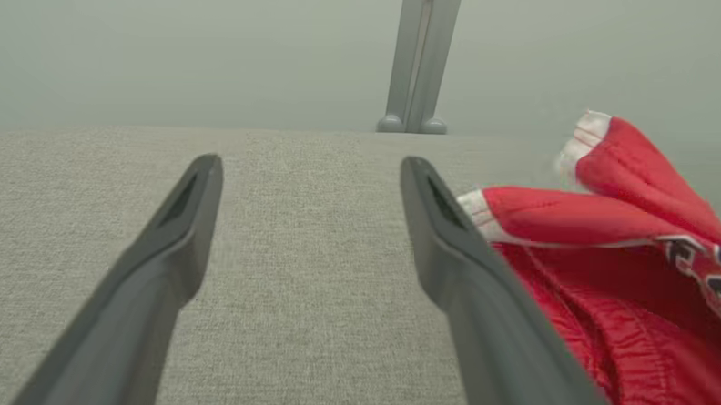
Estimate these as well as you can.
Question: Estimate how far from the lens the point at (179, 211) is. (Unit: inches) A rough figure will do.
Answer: 3 inches.

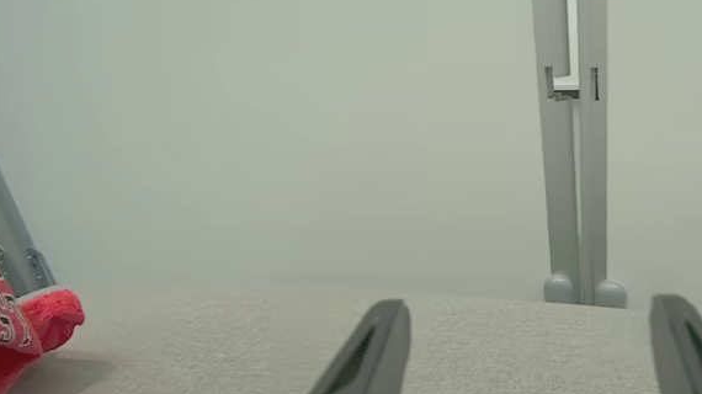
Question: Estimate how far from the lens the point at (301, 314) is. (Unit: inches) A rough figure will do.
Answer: 20 inches.

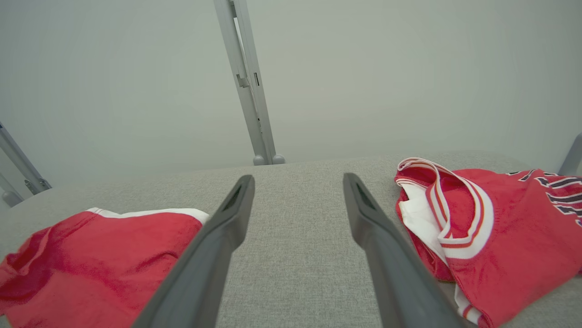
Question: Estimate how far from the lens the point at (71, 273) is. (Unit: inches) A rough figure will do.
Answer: 8 inches.

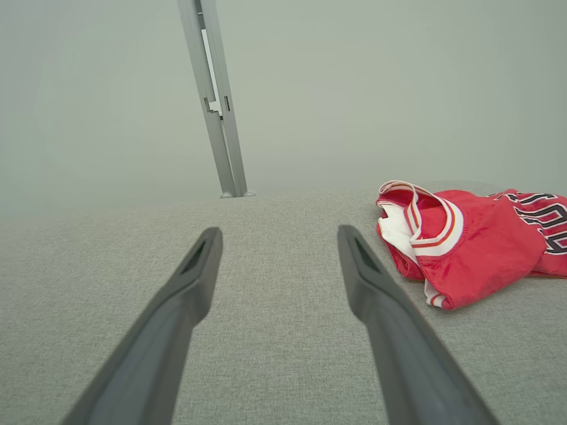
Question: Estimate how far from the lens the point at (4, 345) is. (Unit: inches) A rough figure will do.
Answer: 11 inches.

